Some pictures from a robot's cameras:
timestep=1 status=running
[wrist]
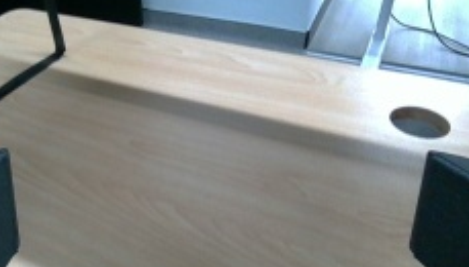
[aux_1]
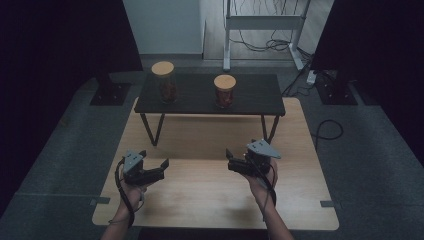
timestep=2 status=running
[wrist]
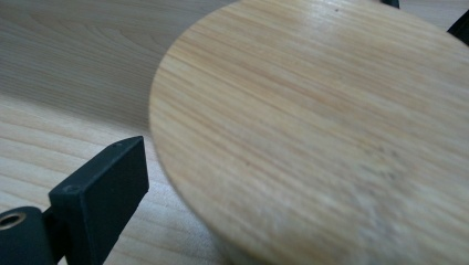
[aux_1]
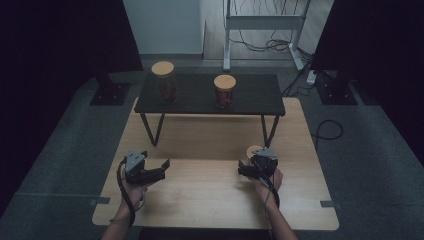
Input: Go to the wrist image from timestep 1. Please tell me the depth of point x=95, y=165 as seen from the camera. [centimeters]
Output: 36.3 cm.
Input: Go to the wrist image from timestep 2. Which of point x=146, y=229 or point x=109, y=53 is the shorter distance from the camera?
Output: Pretty sure it's point x=146, y=229.
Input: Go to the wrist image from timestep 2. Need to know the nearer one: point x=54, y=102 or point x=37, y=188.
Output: Point x=37, y=188 is nearer.
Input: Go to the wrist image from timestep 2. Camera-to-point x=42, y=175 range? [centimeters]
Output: I'd estimate 15.6 cm.
